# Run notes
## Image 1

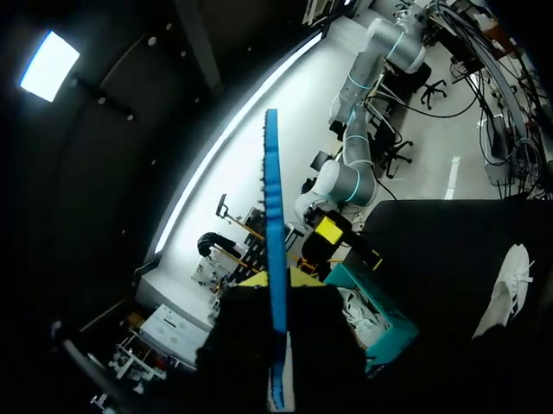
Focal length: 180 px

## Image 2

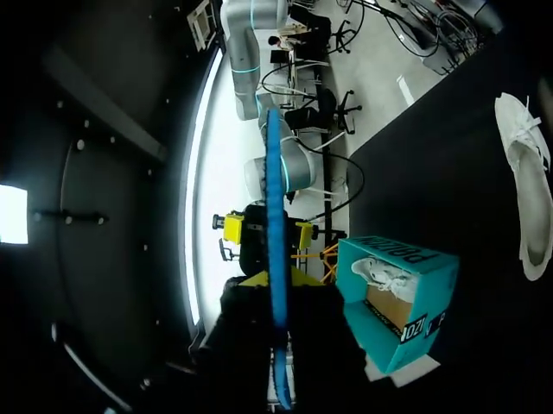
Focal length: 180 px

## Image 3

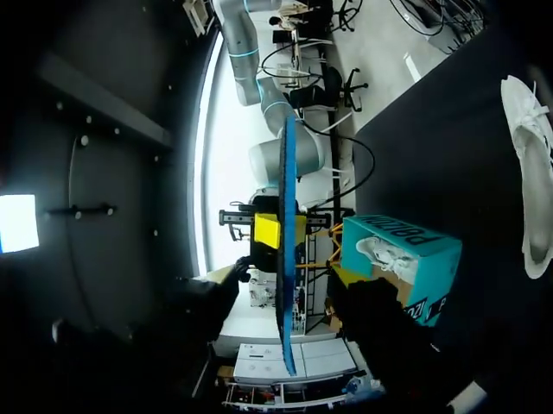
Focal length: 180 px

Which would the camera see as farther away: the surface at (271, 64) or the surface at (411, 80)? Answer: The surface at (271, 64)
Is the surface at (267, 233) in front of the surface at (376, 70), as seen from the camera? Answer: Yes
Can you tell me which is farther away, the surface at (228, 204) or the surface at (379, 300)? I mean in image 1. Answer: The surface at (228, 204)
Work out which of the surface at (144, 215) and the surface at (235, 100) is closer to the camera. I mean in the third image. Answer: The surface at (144, 215)
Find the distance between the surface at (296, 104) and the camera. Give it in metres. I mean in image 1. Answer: 3.14 m
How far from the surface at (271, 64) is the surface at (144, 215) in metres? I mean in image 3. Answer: 3.80 m
